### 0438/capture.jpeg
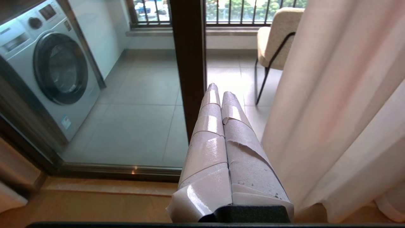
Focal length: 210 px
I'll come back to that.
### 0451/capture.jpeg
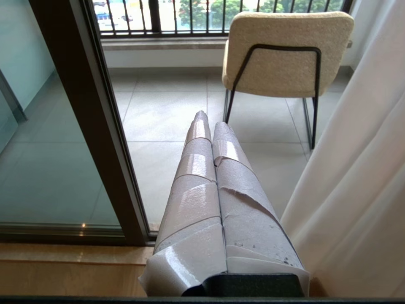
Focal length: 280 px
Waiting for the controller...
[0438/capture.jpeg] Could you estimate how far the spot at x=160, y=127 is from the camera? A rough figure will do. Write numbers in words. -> Ninety-one centimetres
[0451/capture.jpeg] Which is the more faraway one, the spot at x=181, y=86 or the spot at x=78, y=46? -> The spot at x=181, y=86
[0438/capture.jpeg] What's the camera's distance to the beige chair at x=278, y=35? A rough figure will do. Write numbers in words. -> One hundred twenty-five centimetres
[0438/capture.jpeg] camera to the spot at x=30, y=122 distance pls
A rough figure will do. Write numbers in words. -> Ninety-nine centimetres
